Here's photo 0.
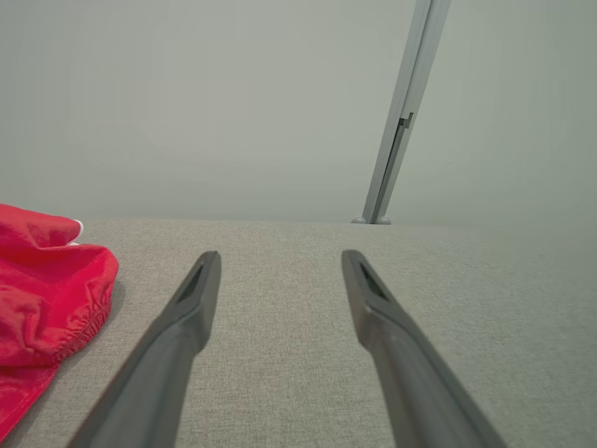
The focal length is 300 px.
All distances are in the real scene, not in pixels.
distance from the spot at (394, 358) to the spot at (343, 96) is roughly 66cm
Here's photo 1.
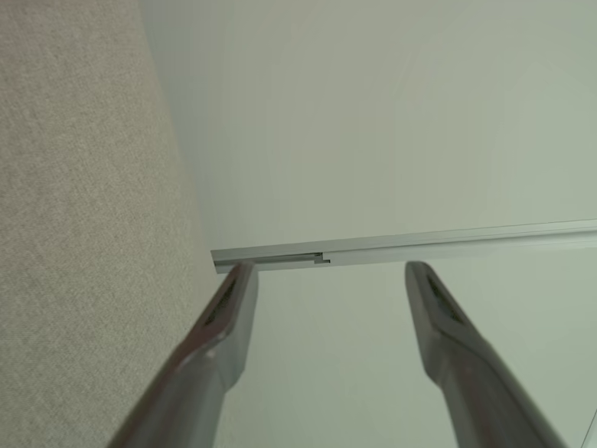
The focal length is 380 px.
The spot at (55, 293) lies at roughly 20cm from the camera.
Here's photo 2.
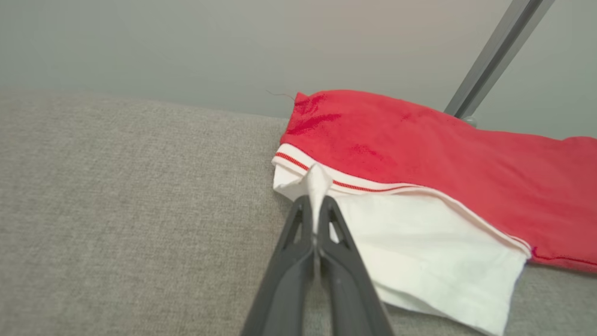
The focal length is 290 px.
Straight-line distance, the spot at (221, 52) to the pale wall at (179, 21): 7cm.
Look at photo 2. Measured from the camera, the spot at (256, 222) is 16cm away.
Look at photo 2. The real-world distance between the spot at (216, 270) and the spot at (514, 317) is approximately 15cm.
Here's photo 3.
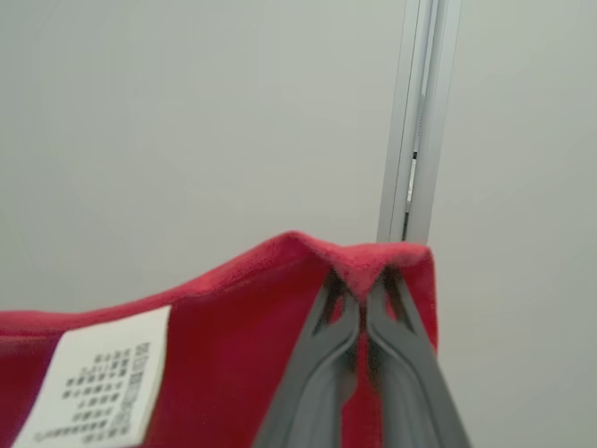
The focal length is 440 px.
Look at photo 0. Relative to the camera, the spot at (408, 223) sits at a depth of 83cm.
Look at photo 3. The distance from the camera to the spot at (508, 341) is 57cm.
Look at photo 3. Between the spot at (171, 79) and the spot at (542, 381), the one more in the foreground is the spot at (542, 381).
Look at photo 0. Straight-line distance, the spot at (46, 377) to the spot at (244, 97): 57cm.
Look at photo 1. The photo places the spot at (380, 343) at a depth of 91cm.
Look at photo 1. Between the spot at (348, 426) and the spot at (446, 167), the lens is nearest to the spot at (446, 167).
